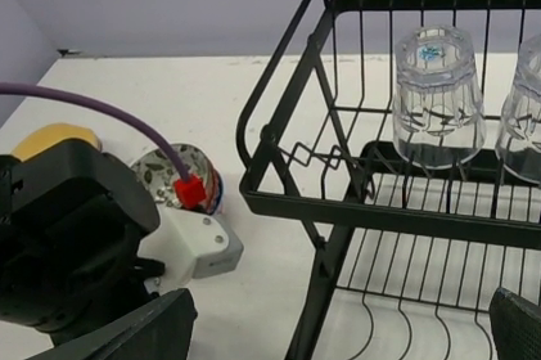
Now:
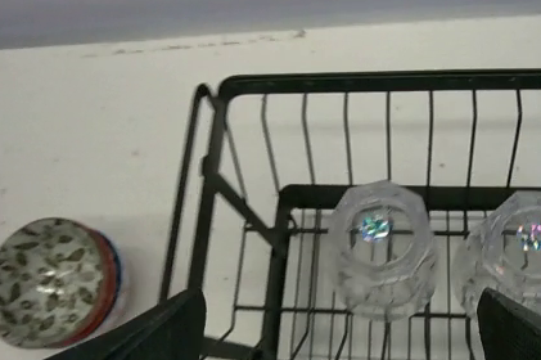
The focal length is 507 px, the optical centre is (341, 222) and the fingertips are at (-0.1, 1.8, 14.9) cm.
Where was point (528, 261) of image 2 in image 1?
out of view
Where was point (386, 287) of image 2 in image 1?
[436, 90]
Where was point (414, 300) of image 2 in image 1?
[463, 124]
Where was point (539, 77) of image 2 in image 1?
out of view
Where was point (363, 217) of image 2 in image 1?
[421, 47]
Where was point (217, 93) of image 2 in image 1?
out of view
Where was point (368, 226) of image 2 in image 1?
[424, 53]
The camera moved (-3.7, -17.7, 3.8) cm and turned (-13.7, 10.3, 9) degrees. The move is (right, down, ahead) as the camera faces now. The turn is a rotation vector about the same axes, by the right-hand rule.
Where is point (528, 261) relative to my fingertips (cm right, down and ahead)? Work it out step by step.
In image 1: out of view, so can't triangulate
Depth by eye ~ 22.3 cm
Right of the camera = (x - centre x) * depth / focal length = (528 - 341) * 22.3 / 507 = 8.2 cm
Down from the camera = (y - centre y) * depth / focal length = (261 - 222) * 22.3 / 507 = 1.7 cm
From the fingertips = (right, down, depth) - fingertips = (8.2, 1.7, 22.3) - (-0.1, 1.8, 14.9) = (8.3, -0.1, 7.4) cm
Between the fingers? no
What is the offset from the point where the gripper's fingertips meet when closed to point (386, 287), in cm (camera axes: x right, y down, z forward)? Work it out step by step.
In image 1: (436, 90)
Lens distortion: small
Without the rotation = (436, 90) rotated by (13.7, -10.3, -9) degrees = (315, -55)
Disparity in y = -55 - 287 = -342 px
Pixels from centre = -55 - 222 = -277 px
Depth = (focal length * move down - pixels from centre * move ahead) / disparity = (507 * (-17.7) - (-277) * 3.8) / (-342) = (-8973.9 - (-1052.6)) / (-342) = -7921.3 / (-342) = 23.2 cm
Right of the camera = (x - centre x) * depth / focal length = (386 - 341) * 23.2 / 507 = 2.1 cm
Down from the camera = (y - centre y) * depth / focal length = (287 - 222) * 23.2 / 507 = 3.0 cm
From the fingertips = (right, down, depth) - fingertips = (2.1, 3.0, 23.2) - (-0.1, 1.8, 14.9) = (2.2, 1.2, 8.3) cm
Between the fingers? no
